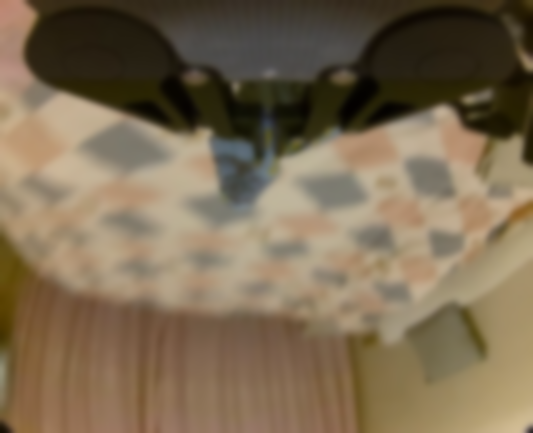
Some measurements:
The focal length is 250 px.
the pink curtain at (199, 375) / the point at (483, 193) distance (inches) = 68
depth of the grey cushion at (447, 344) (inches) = 35
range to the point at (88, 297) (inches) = 52
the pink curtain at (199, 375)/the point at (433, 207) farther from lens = pink curtain at (199, 375)
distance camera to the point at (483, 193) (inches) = 21
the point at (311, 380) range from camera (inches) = 59
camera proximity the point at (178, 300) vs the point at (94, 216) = point at (94, 216)
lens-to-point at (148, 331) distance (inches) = 53
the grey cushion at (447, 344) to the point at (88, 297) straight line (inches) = 87
